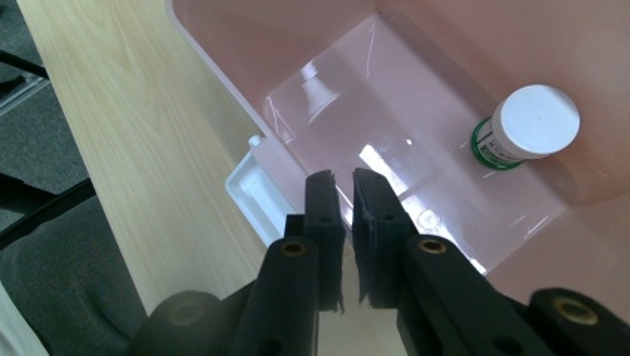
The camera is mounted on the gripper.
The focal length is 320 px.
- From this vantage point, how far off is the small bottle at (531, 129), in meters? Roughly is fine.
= 0.18
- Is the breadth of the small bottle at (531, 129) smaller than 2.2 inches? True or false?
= true
